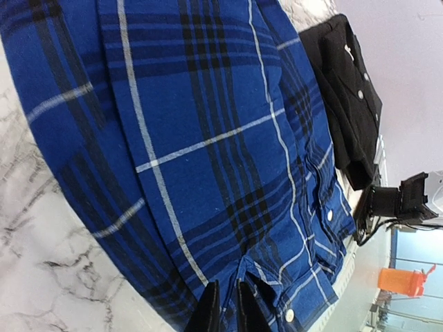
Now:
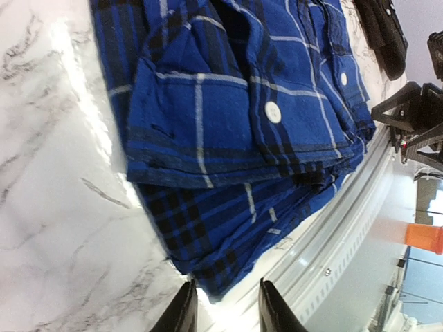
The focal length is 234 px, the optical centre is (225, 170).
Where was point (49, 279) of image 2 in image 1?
out of view
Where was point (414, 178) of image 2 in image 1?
[387, 228]
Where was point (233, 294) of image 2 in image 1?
out of view
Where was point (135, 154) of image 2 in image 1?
out of view
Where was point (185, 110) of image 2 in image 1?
out of view
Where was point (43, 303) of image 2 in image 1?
out of view
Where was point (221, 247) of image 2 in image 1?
out of view
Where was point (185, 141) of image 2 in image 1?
out of view
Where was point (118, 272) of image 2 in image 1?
out of view
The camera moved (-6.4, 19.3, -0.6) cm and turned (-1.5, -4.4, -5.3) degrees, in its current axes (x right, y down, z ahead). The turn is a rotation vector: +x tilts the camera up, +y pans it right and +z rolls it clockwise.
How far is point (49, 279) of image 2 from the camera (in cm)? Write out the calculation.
Match in image 1: out of view, so can't triangulate
Depth by eye ≈ 8.6 cm
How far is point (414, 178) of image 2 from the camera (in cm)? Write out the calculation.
Match in image 1: (387, 228)
Lens distortion: too large to triangulate
Depth by eye ≈ 56.7 cm
